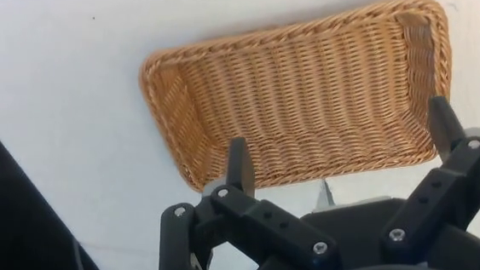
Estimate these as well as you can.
Q1. The wicker basket at (326, 95), length end to end, in metres?
A1. about 0.296m

Q2. What depth does the camera see the wicker basket at (326, 95) at, in metres?
A2. about 0.577m

